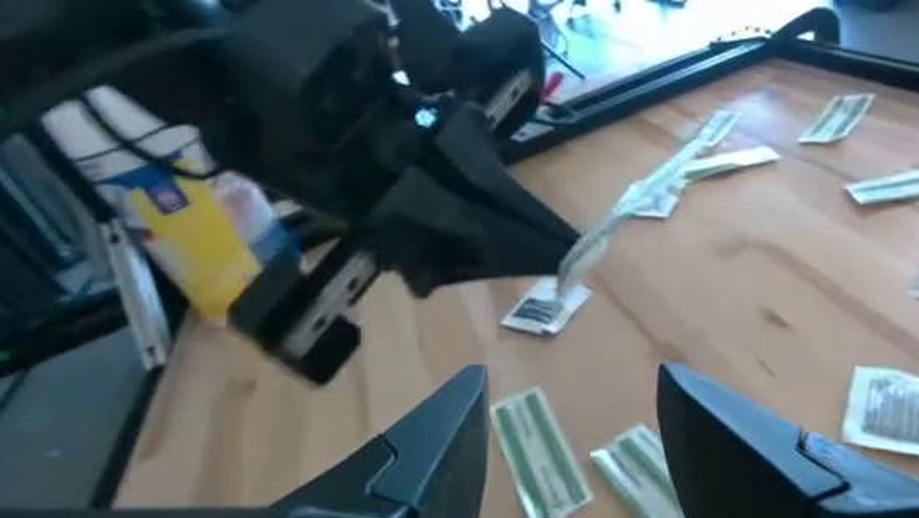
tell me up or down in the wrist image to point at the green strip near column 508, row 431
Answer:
Down.
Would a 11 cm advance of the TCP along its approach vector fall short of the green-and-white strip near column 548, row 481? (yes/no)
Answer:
Yes.
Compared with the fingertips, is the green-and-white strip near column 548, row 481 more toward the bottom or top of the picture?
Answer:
Bottom.
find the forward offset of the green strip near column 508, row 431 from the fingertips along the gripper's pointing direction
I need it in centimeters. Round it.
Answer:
18 cm.
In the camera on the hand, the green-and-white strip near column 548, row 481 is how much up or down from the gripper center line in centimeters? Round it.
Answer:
Down by 14 cm.
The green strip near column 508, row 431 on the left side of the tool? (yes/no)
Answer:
Yes.
